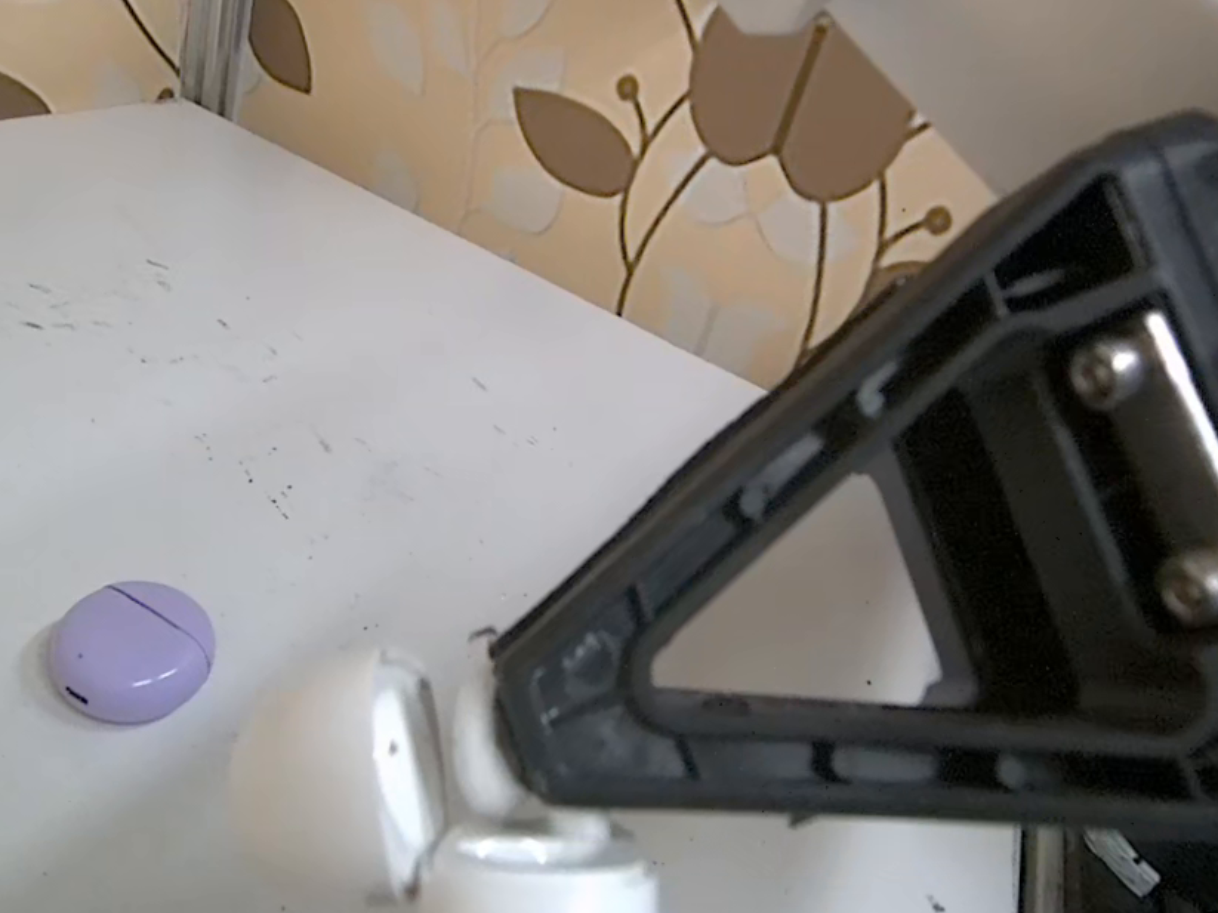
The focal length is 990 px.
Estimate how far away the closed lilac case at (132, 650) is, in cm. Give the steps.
Physical size: about 4.7 cm
Edge pixels: (83, 598), (183, 705)
Size in the image = sqrt((183 - 83)^2 + (705 - 598)^2) = 146 px
Distance = focal length * physical size / size in the image = 990 * 4.7 / 146 = 31.9 cm
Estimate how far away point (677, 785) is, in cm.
10.0
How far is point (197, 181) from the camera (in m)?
0.679
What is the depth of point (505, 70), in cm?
75.1
